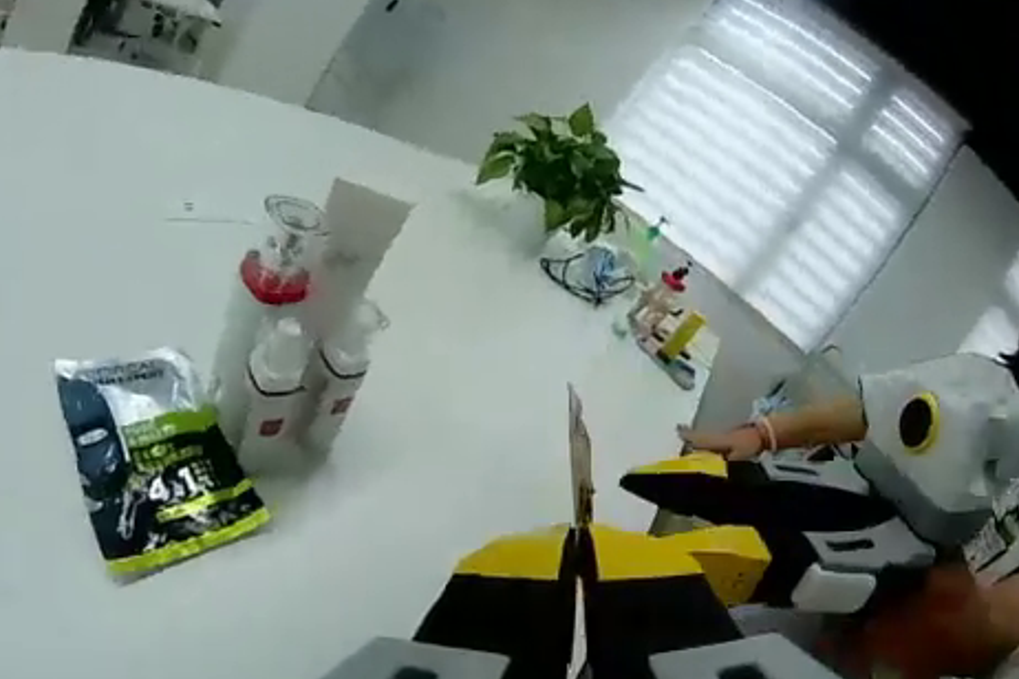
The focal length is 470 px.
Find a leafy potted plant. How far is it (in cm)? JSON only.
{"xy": [563, 162], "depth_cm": 102.9}
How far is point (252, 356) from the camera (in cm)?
21.0
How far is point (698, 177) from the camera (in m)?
2.40
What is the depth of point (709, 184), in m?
2.38
